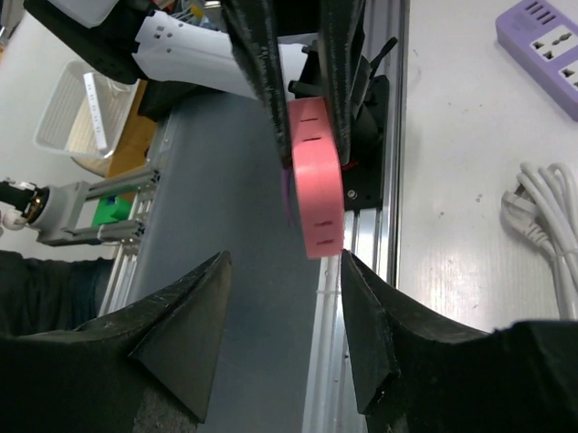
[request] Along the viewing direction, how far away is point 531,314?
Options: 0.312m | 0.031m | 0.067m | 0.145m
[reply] 0.312m
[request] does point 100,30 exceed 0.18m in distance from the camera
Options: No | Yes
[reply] Yes
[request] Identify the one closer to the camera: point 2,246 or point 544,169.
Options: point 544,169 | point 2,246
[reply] point 544,169
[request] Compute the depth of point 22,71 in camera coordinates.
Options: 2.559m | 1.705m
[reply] 1.705m
